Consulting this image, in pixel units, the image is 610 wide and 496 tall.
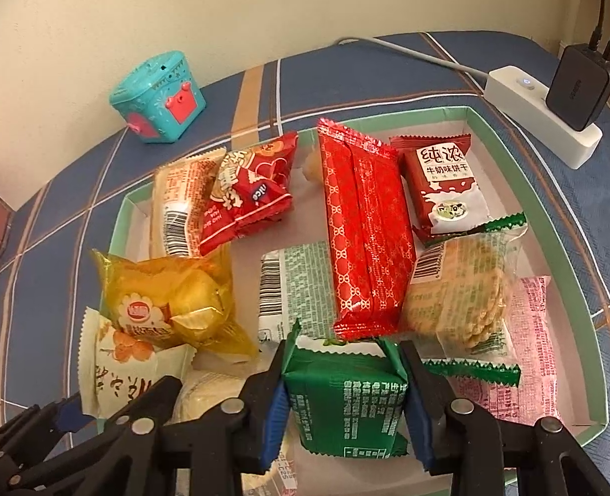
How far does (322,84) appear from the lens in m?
0.286

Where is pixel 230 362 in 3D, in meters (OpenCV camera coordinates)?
(-0.045, 0.066, 0.167)

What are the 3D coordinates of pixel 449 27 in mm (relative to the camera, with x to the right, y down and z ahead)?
(189, -318, 314)

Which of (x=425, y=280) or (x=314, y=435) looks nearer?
(x=314, y=435)

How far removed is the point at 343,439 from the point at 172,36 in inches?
17.30

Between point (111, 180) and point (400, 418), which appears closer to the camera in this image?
point (400, 418)

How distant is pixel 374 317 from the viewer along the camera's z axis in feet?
0.442

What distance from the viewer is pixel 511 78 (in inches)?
8.02

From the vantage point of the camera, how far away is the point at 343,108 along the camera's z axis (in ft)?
0.836

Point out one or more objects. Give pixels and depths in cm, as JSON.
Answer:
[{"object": "pale green printed bar", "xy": [295, 286], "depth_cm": 15.6}, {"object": "white power strip", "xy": [542, 117], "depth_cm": 18.1}, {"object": "dark green foil packet", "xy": [347, 411], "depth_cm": 9.6}, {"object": "long red patterned wrapper", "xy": [367, 236], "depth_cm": 14.7}]

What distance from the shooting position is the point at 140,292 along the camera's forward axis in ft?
0.494

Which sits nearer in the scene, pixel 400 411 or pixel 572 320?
pixel 400 411

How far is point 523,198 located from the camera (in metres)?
0.155

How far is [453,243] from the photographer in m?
0.133

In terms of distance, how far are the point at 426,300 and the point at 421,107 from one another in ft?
0.630

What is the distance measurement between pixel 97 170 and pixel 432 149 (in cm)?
40.5

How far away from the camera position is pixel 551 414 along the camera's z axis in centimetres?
8.1

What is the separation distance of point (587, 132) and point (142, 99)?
40.5 cm
